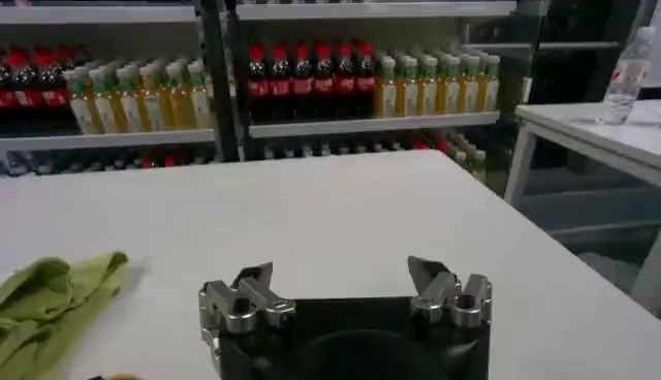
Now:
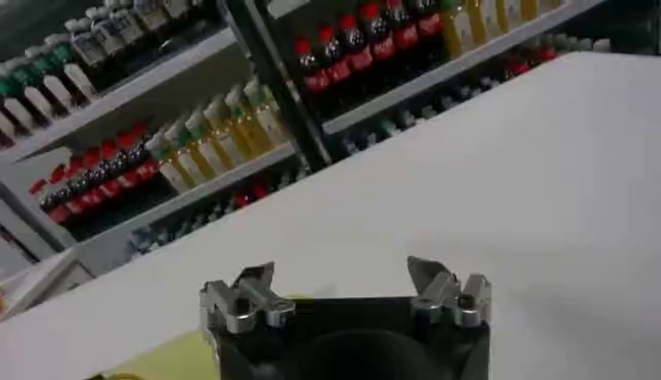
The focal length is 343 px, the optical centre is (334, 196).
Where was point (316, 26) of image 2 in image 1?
[277, 40]
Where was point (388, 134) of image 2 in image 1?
[306, 156]
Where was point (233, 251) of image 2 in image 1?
[118, 200]
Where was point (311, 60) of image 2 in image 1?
[259, 68]
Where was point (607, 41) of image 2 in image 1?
[484, 153]
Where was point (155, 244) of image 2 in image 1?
[32, 173]
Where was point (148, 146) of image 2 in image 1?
[66, 74]
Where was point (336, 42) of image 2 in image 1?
[285, 63]
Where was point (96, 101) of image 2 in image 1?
[23, 7]
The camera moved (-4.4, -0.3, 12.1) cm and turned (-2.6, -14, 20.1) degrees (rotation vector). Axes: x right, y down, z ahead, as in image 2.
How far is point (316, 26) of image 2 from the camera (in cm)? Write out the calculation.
Match in image 1: (277, 40)
Lens distortion: small
Without the rotation = (277, 40) rotated by (2.6, 14, -20.1) degrees = (307, 41)
Parallax in y = 41 - 26 = 15 px
Pixels from centre = 41 - 196 = -155 px
Depth = (focal length × move down - pixels from centre × move ahead) / parallax = (343 × (-0.3) - (-155) × 12.1) / 15 = (-102.9 - (-1875.5)) / 15 = 1772.6 / 15 = 118.2 cm
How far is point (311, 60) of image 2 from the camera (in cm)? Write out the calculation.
Match in image 1: (259, 68)
Lens distortion: small
Without the rotation = (259, 68) rotated by (2.6, 14, -20.1) degrees = (301, 74)
Parallax in y = 74 - 60 = 14 px
Pixels from centre = 74 - 196 = -122 px
Depth = (focal length × move down - pixels from centre × move ahead) / parallax = (343 × (-0.3) - (-122) × 12.1) / 14 = (-102.9 - (-1476.2)) / 14 = 1373.3 / 14 = 98.1 cm
